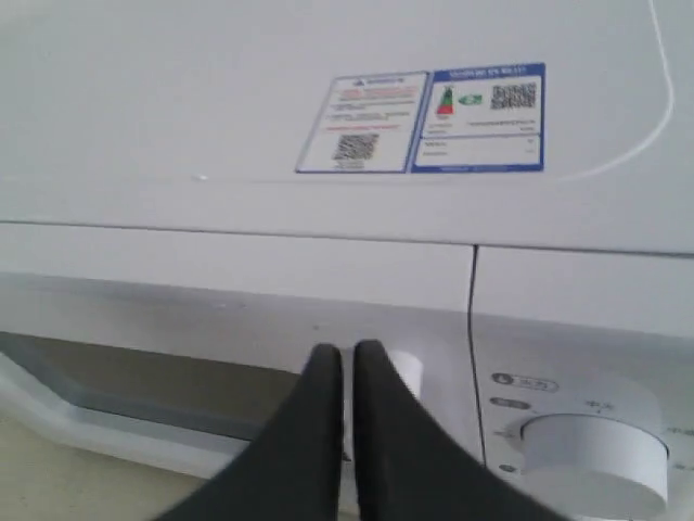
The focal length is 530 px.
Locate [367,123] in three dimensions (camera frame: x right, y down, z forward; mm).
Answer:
(9, -50, 231)

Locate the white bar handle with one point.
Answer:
(406, 370)

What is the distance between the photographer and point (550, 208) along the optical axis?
175mm

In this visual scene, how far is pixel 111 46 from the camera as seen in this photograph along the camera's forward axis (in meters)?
0.36

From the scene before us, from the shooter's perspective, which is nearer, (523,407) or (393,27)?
(523,407)

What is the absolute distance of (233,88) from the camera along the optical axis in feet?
0.92

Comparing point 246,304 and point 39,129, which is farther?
point 39,129

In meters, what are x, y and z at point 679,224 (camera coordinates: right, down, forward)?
(0.099, -0.004, 0.159)

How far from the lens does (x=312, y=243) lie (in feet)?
0.63

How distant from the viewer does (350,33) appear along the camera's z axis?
11.56 inches

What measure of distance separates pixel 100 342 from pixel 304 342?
0.376ft

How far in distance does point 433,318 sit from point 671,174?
90mm

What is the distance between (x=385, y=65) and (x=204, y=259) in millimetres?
131

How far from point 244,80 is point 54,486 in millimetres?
384

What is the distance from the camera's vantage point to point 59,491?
44.5 cm

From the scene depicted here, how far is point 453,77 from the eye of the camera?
0.784ft

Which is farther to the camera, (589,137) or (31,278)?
(31,278)

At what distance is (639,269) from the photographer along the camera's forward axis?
0.15 metres
